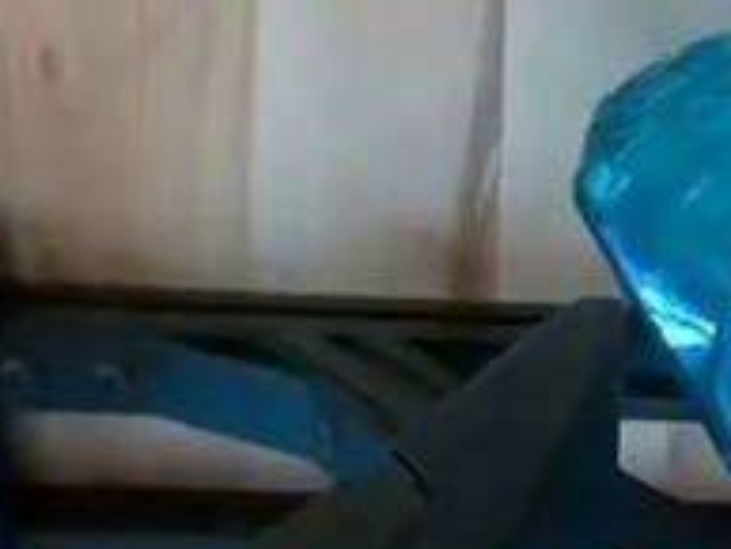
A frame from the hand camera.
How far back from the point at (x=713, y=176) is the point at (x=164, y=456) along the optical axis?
approximately 15.7 centimetres

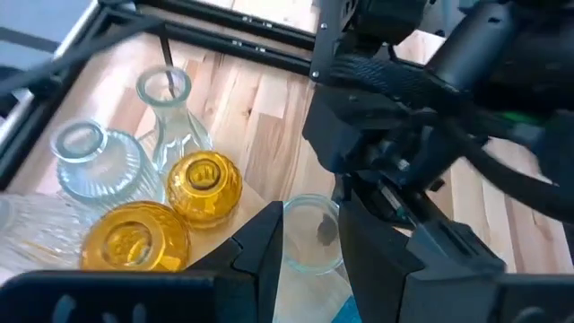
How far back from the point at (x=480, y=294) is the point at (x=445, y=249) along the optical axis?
approximately 10.9 centimetres

